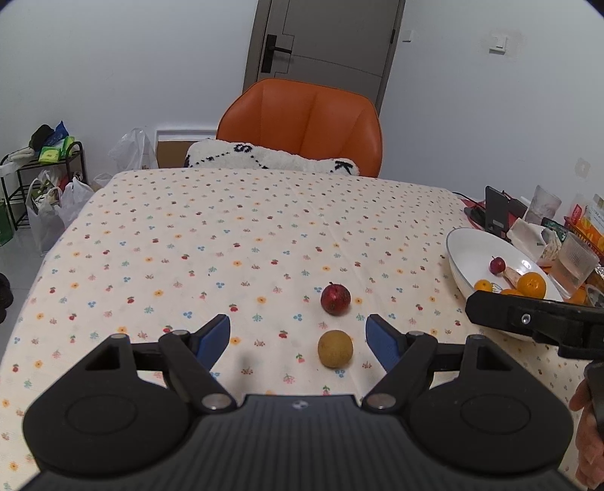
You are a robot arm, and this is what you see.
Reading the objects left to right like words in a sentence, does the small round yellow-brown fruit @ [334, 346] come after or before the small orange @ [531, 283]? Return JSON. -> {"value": "before"}
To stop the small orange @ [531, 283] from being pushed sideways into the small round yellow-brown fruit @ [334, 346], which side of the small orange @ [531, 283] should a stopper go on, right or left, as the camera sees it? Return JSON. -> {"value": "left"}
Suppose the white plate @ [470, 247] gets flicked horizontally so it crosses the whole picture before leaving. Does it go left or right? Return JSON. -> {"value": "left"}
